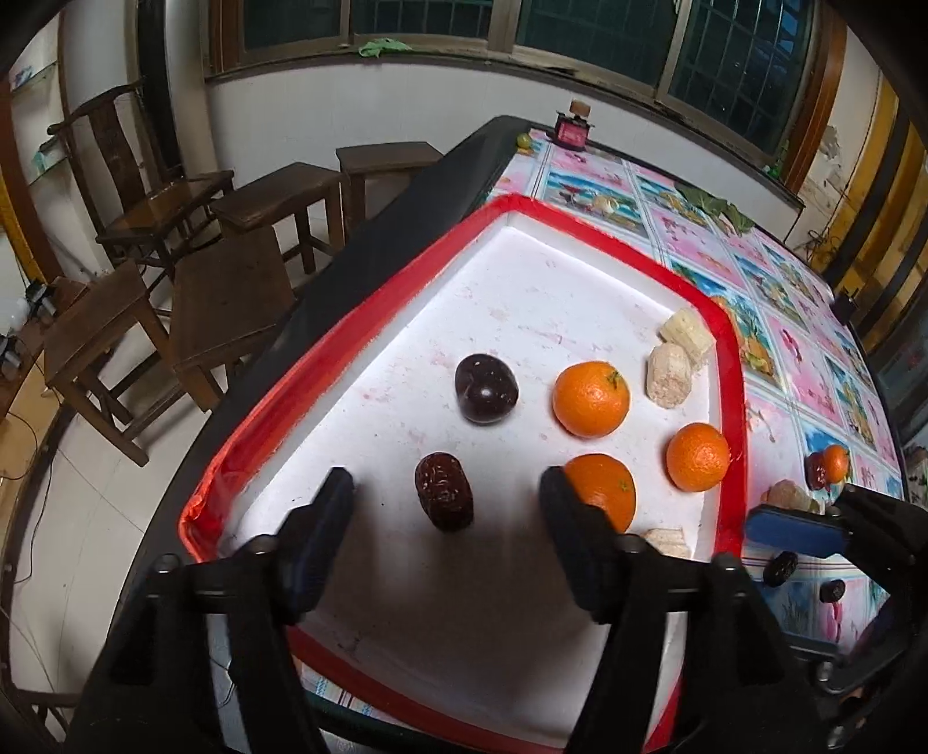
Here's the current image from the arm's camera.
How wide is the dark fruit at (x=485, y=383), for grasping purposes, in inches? About 1.0 inches.
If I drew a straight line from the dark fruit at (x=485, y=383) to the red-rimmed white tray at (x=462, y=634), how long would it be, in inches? It's about 3.9 inches.
